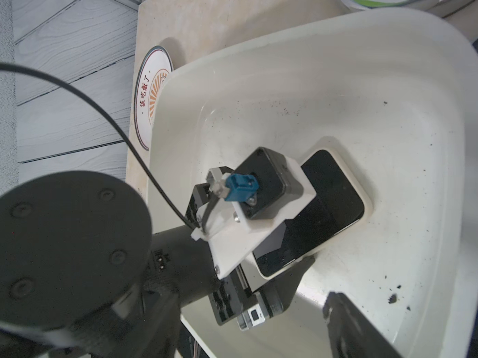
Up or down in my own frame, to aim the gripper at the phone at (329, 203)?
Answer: down
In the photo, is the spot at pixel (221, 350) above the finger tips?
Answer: no
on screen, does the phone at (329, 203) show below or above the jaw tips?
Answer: above
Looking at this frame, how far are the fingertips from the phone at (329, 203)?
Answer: 12.8 cm
